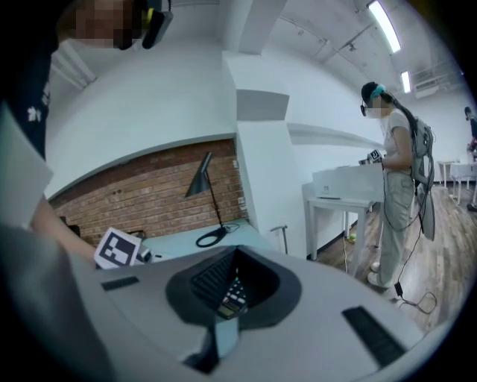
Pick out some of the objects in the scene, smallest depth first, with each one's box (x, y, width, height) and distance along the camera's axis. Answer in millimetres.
white table: [142, 219, 132, 43]; 557 mm
black desk lamp: [186, 152, 41, 96]; 565 mm

